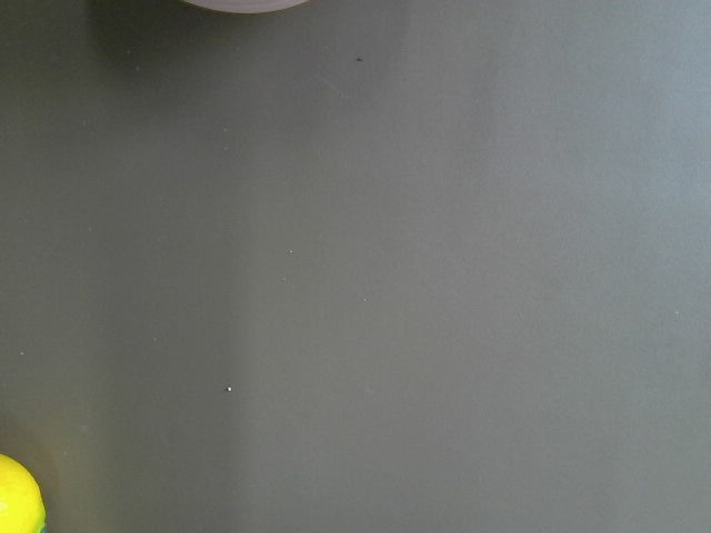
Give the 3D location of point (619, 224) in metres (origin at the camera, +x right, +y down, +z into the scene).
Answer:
(0.183, -0.028, 0.358)

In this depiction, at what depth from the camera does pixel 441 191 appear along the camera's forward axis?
1.147 feet

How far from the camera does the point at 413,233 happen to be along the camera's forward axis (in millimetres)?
351

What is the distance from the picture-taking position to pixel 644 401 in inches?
14.66

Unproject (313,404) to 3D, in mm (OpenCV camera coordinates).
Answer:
(-30, 98, 360)

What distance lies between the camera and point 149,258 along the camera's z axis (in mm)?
343

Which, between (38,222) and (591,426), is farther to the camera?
(591,426)

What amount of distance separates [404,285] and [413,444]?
11.5 centimetres

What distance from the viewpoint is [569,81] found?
34.7cm

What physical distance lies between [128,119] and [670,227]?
1.234 ft

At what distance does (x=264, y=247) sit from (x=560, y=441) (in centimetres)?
25.3

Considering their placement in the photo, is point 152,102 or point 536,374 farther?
point 536,374

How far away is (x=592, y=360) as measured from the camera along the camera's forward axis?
36.7cm

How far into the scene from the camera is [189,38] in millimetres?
331

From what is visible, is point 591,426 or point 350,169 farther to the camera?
point 591,426

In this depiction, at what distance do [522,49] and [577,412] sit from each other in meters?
0.26

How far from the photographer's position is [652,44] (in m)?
0.35

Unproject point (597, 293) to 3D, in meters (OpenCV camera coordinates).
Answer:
(0.169, 0.020, 0.362)

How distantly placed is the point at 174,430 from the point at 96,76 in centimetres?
24.2

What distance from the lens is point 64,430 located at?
35.2cm

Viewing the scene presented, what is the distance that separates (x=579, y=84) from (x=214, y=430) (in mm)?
344
